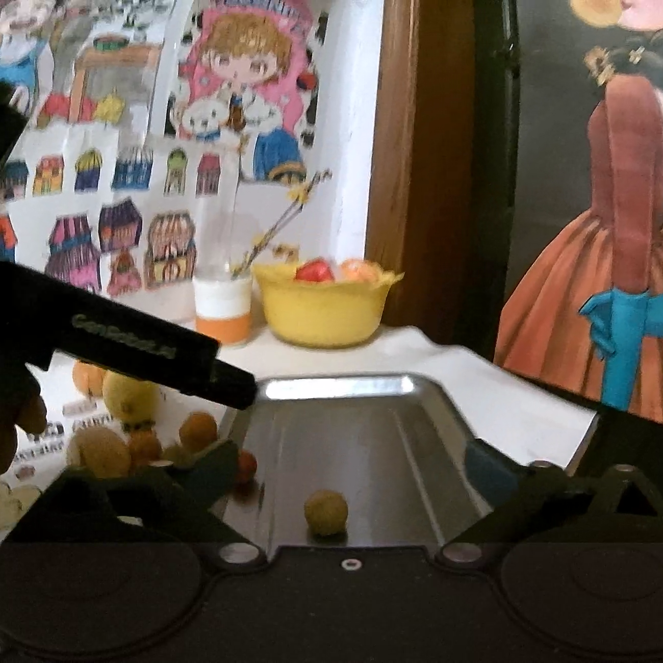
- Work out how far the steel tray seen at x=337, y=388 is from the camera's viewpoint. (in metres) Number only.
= 0.388
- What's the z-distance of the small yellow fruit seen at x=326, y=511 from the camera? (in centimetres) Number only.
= 20.5
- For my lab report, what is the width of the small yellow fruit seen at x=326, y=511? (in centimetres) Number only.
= 2.5
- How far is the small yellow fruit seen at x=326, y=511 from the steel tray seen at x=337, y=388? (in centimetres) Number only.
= 19.1
